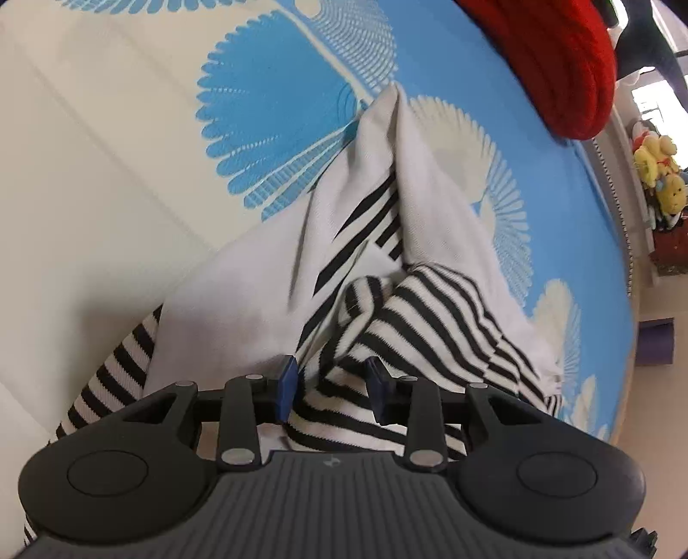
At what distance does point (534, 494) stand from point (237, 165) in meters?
0.207

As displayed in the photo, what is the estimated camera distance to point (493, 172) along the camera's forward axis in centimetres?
33.7

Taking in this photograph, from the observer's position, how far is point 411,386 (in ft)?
0.326

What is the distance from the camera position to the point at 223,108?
180 mm

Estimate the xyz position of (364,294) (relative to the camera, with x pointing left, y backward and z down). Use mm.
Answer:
(-17, -199, 5)

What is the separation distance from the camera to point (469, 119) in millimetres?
327

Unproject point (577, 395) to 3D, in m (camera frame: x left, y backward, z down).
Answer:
(-0.442, -0.448, 0.200)

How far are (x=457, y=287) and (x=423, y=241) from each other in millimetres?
42

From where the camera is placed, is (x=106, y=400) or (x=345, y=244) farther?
(x=345, y=244)

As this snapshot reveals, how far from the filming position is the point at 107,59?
0.135 metres

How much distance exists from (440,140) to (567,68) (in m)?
0.391

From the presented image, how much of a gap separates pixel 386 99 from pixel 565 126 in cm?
50.6

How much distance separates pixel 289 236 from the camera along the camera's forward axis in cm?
19.2

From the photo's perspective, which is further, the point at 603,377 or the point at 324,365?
the point at 603,377

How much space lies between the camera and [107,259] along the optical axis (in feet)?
0.463

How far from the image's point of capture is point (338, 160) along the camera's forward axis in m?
0.210

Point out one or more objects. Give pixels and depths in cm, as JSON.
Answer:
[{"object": "folded red knit garment", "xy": [555, 56], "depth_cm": 35.5}]

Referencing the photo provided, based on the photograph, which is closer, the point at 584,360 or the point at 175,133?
the point at 175,133
